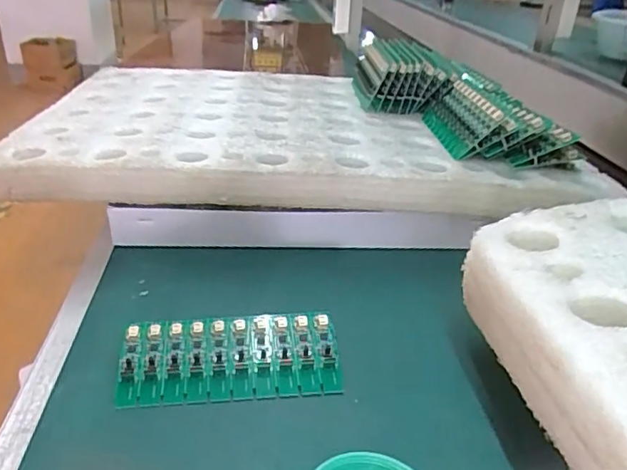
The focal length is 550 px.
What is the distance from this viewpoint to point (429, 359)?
0.373 metres

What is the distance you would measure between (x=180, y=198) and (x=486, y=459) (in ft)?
0.971

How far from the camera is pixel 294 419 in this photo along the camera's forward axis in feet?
1.067

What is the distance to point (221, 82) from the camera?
68.6 centimetres

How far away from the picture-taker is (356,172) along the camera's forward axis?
45.2 cm

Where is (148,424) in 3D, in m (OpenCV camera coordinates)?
(-0.096, 0.111, 0.317)

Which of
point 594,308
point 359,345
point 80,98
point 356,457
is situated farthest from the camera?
point 80,98

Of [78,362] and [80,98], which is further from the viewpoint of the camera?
[80,98]

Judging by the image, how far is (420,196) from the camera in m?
0.461

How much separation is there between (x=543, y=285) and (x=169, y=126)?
387 mm

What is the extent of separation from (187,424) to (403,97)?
424mm

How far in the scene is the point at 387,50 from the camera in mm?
667

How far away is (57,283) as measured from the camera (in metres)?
1.733

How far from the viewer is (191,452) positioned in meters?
0.300

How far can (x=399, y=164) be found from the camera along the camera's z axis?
0.475 meters

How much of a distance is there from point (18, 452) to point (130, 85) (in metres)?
0.505

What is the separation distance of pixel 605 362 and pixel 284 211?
0.287 m

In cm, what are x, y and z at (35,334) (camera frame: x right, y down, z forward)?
(-81.7, 29.2, 157.8)

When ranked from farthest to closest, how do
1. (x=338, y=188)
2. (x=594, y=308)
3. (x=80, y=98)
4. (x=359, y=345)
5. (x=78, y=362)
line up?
(x=80, y=98)
(x=338, y=188)
(x=359, y=345)
(x=78, y=362)
(x=594, y=308)

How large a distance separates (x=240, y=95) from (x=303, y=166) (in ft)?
0.760

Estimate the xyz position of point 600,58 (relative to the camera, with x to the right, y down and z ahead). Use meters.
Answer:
(0.664, -0.411, 1.306)

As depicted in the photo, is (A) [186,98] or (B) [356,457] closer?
(B) [356,457]

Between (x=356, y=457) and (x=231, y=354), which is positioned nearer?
(x=356, y=457)
